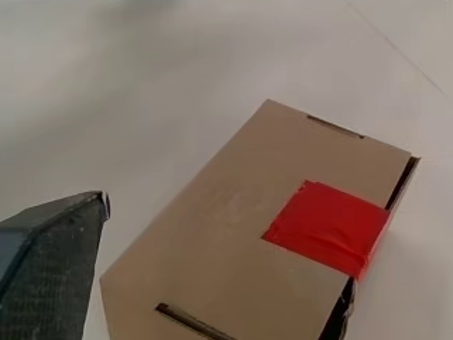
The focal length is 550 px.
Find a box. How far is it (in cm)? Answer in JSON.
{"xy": [227, 299], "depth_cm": 21.4}
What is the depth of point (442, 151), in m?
0.388
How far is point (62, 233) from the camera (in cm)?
8.2
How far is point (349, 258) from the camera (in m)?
0.231
